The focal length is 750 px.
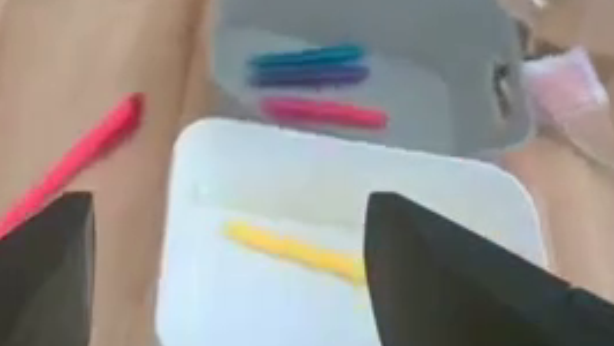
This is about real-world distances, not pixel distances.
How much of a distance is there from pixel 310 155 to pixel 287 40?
168 millimetres

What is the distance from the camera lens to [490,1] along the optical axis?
0.52 m

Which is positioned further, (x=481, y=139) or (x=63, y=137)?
(x=481, y=139)

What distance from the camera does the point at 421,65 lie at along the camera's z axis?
58.1cm

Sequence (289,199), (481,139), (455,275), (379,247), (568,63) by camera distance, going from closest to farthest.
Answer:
1. (455,275)
2. (379,247)
3. (289,199)
4. (481,139)
5. (568,63)

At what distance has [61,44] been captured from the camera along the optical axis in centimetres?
49.7

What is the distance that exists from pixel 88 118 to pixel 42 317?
1.367 feet

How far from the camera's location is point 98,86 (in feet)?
1.60

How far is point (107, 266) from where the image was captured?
422 millimetres

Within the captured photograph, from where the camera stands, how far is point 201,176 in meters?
0.42

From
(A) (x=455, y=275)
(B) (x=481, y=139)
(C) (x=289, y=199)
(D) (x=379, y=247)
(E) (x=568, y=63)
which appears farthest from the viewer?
(E) (x=568, y=63)

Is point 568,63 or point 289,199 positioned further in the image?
point 568,63

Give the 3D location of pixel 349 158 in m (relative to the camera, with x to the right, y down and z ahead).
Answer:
(0.021, -0.009, 0.420)

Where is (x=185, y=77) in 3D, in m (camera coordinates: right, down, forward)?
(-0.085, -0.067, 0.514)

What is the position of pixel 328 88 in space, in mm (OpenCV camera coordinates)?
(14, -61, 544)

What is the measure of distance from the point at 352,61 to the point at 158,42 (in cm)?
14.3

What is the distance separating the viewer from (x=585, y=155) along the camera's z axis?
0.58 meters

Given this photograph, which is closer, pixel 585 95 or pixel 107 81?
pixel 107 81

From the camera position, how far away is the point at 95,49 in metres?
0.50

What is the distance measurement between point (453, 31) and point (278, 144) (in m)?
0.20

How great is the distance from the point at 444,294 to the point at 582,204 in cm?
49.7

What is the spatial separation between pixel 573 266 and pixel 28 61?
380 millimetres

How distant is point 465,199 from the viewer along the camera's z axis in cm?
43.9
